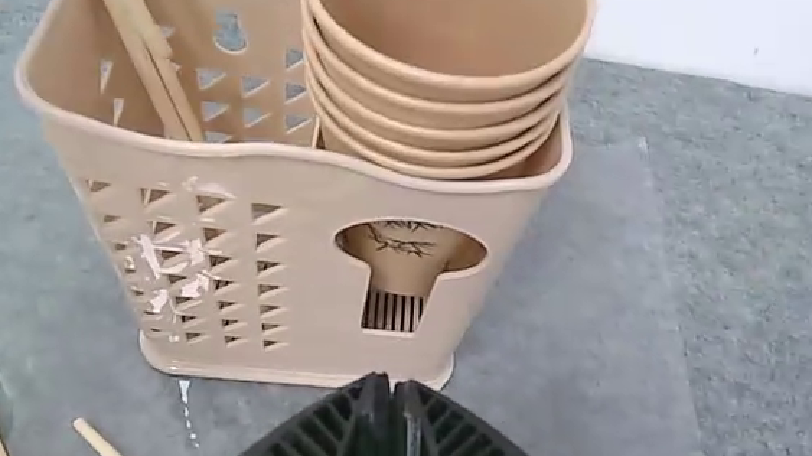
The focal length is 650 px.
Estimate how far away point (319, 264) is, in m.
0.217
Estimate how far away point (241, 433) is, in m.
0.287
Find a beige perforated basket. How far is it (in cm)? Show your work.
Pixel: (219, 234)
Endpoints: (18, 68), (481, 303)
Apparent size = √((481 − 18)² + (303 − 68)²) = 519 px
Real size ≈ 15.8 cm
Depth = focal length × real size ÷ apparent size = 650 × 15.8 ÷ 519 = 19.8 cm
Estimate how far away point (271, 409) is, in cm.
29.5
